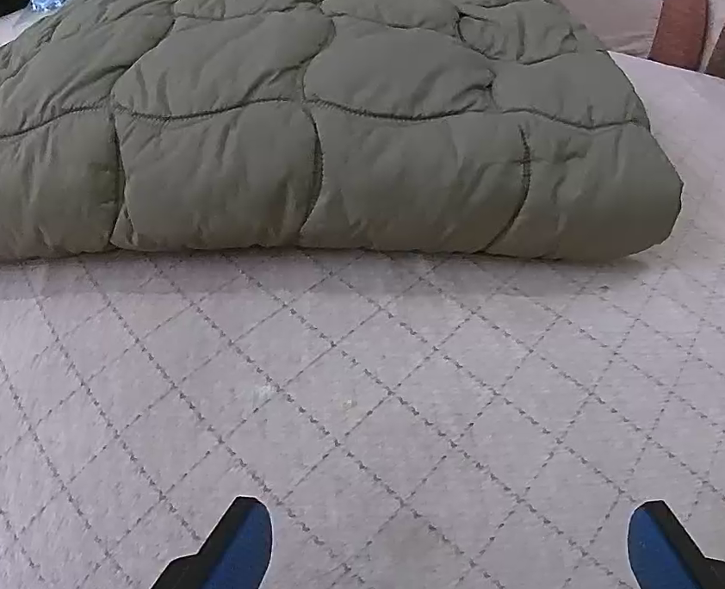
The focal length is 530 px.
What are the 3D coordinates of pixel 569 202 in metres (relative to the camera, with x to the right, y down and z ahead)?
(0.101, -0.047, 0.246)

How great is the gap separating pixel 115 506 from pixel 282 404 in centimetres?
8.2

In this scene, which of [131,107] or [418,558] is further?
[131,107]

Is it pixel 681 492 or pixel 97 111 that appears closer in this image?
pixel 681 492

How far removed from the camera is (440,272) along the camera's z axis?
0.922ft

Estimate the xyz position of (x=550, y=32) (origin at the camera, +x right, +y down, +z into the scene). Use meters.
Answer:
(0.125, -0.193, 0.330)

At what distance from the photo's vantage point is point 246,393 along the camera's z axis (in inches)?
8.53

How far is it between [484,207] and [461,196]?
0.52 inches

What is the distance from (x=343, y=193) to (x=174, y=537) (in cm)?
16.1

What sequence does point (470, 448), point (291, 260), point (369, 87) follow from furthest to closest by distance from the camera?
point (291, 260) → point (369, 87) → point (470, 448)

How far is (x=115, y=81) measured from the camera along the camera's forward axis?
0.237 metres

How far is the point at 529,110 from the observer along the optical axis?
249 millimetres

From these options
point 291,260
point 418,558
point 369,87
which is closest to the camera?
point 418,558

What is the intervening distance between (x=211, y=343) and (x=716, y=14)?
2.852ft

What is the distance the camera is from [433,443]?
0.205m

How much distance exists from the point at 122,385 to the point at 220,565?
0.153m

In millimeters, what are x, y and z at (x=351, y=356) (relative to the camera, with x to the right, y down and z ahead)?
(-5, 27, 234)

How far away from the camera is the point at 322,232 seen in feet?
0.832

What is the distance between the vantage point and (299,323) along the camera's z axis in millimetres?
247

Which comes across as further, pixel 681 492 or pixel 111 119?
pixel 111 119

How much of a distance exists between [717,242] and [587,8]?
48.9 cm

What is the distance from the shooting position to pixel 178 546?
0.172 metres

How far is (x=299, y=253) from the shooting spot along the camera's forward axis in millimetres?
287
